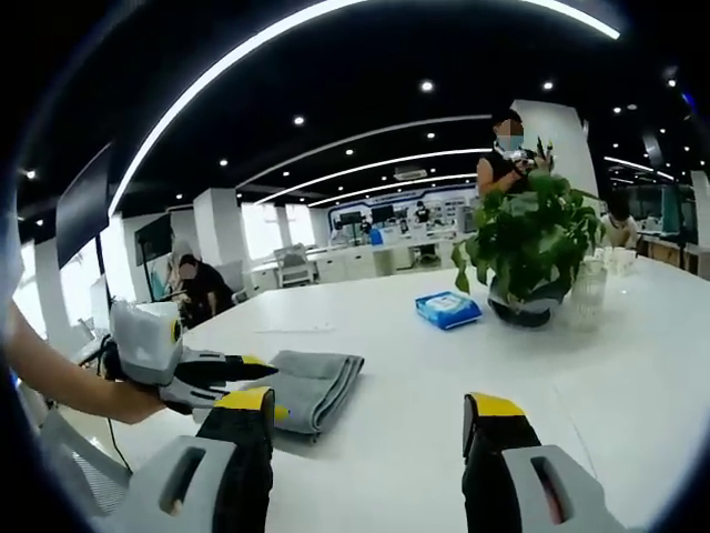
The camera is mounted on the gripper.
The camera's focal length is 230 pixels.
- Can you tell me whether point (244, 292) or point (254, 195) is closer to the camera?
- Point (244, 292).
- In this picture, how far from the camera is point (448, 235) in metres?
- About 2.77 m.
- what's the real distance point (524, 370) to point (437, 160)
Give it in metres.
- About 5.68 m.
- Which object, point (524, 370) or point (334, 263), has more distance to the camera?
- Point (334, 263).
